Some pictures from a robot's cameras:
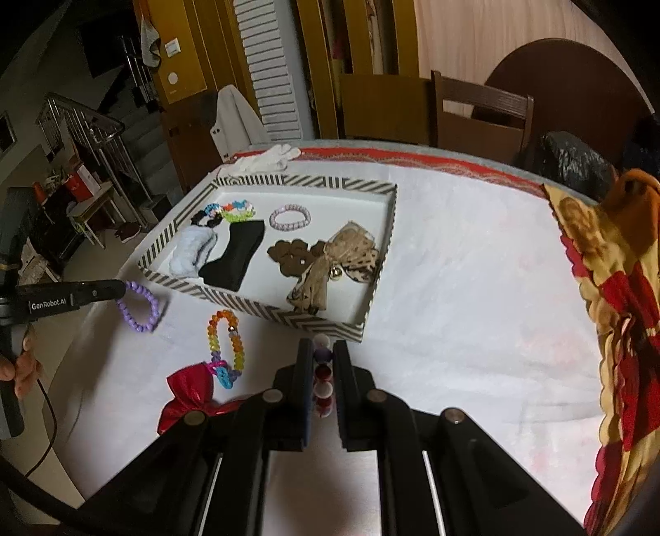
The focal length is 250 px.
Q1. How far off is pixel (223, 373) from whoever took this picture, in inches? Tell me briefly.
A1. Roughly 8.7 in from the viewpoint.

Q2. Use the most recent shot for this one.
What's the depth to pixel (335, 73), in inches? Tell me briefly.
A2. Somewhere near 30.2 in.

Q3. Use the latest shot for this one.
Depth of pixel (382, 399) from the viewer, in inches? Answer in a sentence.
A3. I'd say 3.0 in.

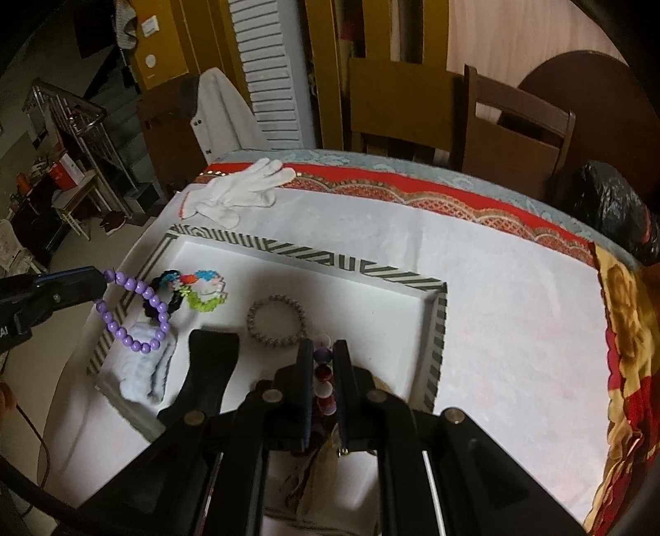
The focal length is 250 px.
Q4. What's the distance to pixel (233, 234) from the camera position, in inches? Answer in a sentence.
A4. I'd estimate 10.4 in.

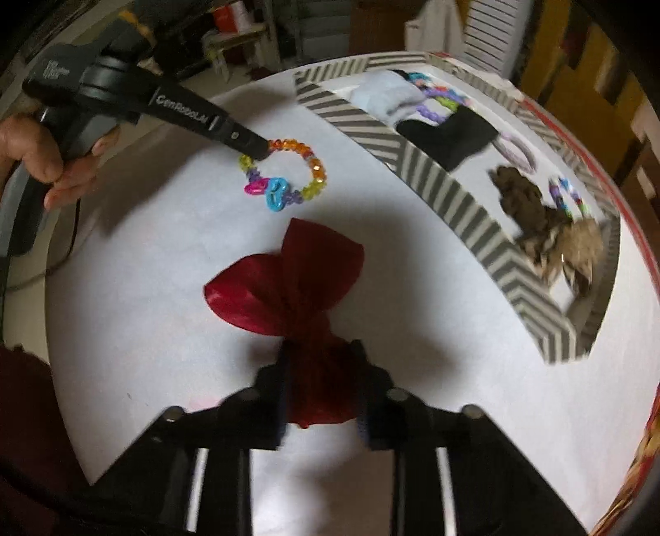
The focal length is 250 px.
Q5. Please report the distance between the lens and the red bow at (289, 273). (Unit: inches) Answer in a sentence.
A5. It's roughly 5.0 in from the lens.

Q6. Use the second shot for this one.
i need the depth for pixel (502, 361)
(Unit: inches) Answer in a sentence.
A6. Its depth is about 7.6 in.

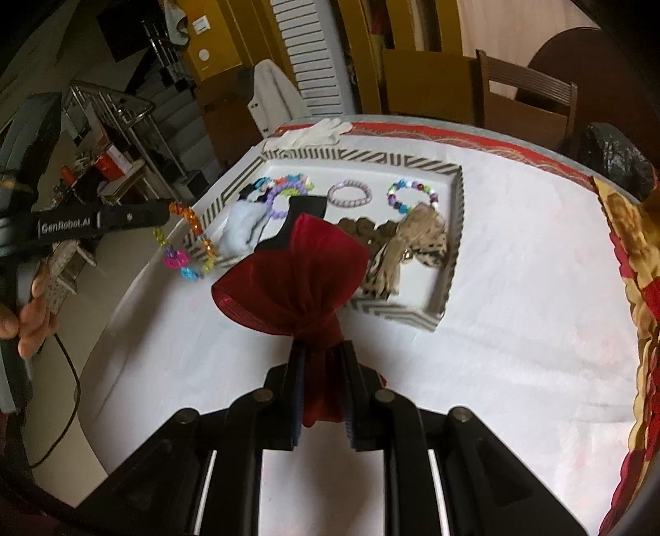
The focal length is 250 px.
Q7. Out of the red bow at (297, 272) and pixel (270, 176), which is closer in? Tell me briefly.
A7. the red bow at (297, 272)

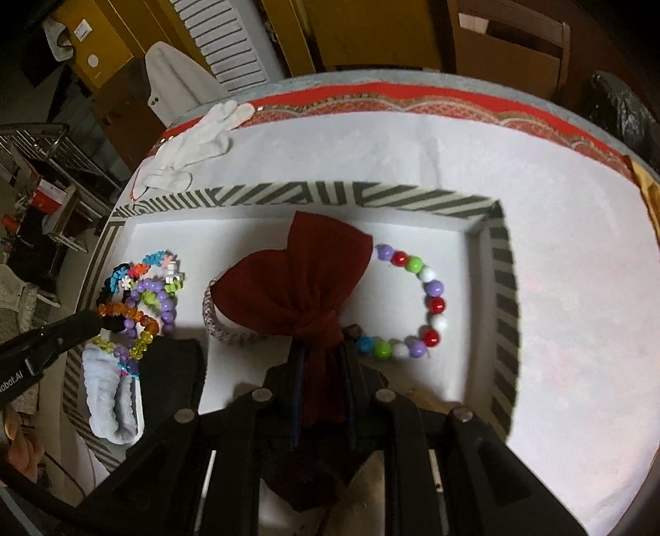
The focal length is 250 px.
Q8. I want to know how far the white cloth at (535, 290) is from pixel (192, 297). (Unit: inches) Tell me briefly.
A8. Roughly 9.3 in.

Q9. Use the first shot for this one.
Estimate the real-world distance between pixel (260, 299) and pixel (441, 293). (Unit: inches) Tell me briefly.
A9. Straight line: 7.9 in.

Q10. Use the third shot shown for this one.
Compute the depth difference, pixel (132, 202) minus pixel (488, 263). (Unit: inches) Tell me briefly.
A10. Looks like 2.1 in.

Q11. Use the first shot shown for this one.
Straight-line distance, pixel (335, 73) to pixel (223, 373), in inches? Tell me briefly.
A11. Best guess: 43.1 in.

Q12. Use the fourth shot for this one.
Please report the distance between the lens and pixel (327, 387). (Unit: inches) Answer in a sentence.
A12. I'd say 4.3 in.

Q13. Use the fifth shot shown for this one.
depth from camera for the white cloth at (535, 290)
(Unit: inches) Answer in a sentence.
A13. It's 4.6 in away.

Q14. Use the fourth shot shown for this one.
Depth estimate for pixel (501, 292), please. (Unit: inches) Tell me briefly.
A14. Depth: 8.3 in.

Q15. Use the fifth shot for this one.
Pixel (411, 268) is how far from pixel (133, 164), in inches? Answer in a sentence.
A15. That's roughly 42.4 in.

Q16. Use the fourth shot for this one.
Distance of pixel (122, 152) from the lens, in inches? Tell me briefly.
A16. Around 69.4 in.

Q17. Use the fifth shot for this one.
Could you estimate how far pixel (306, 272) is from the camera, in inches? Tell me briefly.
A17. Depth: 4.8 in.

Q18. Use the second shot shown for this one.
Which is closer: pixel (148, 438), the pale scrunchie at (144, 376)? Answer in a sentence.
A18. Pixel (148, 438) is in front.

